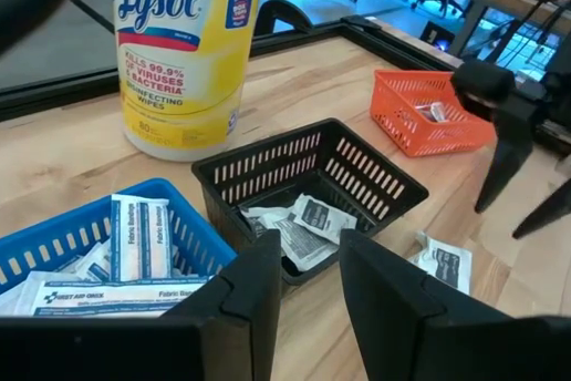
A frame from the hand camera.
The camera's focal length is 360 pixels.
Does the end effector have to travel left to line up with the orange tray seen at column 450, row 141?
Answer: no
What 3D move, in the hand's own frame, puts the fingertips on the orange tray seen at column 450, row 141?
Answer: right 19.5 cm, down 4.2 cm, forward 32.7 cm
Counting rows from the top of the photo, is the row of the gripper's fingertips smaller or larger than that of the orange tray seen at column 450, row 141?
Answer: larger
